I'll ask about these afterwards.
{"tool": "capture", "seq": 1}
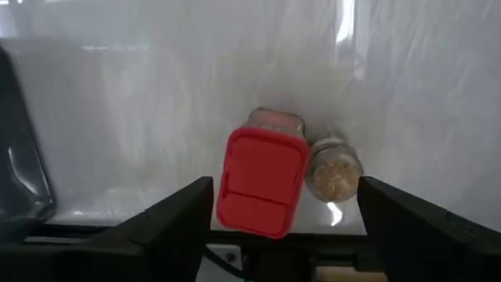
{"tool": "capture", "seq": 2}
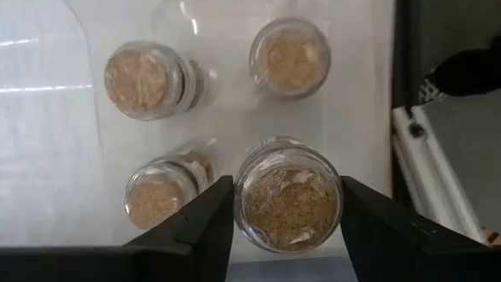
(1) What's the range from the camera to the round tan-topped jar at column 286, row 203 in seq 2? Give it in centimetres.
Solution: From the lens, the round tan-topped jar at column 286, row 203 in seq 2 is about 9.1 centimeters away.
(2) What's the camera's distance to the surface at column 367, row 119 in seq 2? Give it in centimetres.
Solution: In camera coordinates, the surface at column 367, row 119 in seq 2 has a depth of 18.7 centimeters.
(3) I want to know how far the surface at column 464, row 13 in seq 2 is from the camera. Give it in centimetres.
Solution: The surface at column 464, row 13 in seq 2 appears at a camera distance of 16.9 centimeters.
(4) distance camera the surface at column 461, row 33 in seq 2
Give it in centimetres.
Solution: The camera is separated from the surface at column 461, row 33 in seq 2 by 17.1 centimeters.
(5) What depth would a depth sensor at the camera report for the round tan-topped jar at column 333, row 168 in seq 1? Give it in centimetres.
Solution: The scene depth at the round tan-topped jar at column 333, row 168 in seq 1 is 17.7 centimeters.
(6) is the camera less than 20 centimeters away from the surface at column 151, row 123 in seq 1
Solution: no
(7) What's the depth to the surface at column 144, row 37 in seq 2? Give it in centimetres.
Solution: The z-distance from the camera to the surface at column 144, row 37 in seq 2 is 18.8 centimeters.
